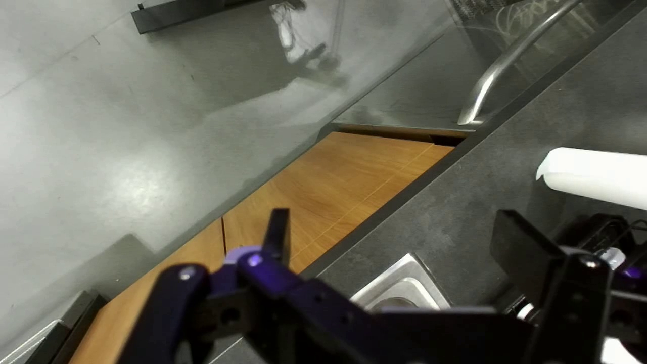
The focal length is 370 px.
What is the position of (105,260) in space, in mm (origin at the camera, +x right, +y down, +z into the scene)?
(-710, 254, 1205)

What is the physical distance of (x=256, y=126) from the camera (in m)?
1.282

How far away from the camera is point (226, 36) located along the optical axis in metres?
1.203

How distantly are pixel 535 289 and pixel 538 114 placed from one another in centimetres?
49.4

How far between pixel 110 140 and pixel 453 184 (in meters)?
1.063

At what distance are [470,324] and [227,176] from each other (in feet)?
4.092

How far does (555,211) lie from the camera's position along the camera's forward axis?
57.7 centimetres

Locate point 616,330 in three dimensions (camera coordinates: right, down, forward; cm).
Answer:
(8.8, 4.5, 11.3)

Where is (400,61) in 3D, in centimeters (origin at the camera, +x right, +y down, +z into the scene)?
(28.6, -45.5, 139.8)

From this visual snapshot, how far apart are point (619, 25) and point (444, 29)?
93.2 cm

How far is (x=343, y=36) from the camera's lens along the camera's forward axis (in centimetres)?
132.2

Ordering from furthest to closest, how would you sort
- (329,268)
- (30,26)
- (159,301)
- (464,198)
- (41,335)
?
(30,26) → (41,335) → (464,198) → (329,268) → (159,301)

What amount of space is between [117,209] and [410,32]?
47.16 inches

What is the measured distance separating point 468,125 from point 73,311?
3.759 feet

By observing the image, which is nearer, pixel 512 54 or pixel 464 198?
pixel 464 198

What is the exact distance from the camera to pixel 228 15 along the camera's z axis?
1193mm

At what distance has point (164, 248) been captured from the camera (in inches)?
49.39

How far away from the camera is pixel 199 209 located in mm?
1269

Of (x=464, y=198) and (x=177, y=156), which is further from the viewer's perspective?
(x=177, y=156)

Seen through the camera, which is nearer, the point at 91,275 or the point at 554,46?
the point at 554,46

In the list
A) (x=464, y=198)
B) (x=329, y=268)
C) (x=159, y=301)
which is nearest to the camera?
(x=159, y=301)

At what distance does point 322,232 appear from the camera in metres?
0.616

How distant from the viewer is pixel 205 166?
1.253 meters
